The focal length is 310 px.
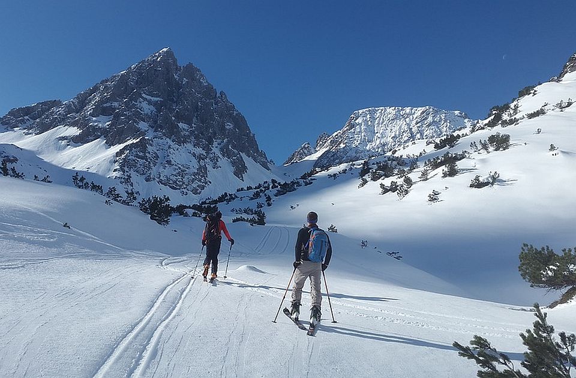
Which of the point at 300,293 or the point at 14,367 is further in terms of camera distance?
the point at 300,293

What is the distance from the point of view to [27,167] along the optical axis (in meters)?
65.6

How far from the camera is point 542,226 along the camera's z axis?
1570 cm

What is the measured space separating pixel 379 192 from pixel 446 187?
7.71 m

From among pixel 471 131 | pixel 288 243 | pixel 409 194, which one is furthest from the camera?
pixel 471 131

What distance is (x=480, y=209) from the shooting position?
19.1 m

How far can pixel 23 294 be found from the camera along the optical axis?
4.54 meters

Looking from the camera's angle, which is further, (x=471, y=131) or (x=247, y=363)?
(x=471, y=131)

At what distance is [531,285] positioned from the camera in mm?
7785

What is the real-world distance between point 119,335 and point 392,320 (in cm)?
395

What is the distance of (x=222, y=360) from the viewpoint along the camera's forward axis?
3148 millimetres

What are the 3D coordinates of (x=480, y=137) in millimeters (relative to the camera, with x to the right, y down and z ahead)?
(21467, -5709, 34750)

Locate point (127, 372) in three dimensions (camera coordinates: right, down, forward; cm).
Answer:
(-140, 160, 273)

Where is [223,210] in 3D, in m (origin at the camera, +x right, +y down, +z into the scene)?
(-8.04, 2.73, 38.91)

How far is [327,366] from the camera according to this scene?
128 inches

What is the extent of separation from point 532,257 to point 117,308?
30.2 ft

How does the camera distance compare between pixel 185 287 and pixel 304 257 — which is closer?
pixel 304 257

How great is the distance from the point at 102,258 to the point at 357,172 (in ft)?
134

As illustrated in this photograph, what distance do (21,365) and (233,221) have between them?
23225 mm

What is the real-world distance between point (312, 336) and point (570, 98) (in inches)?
2123

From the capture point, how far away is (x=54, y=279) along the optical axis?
5.64m

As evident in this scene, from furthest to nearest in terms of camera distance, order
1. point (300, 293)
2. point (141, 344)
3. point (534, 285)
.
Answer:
1. point (534, 285)
2. point (300, 293)
3. point (141, 344)

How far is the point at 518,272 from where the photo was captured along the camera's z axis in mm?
12398
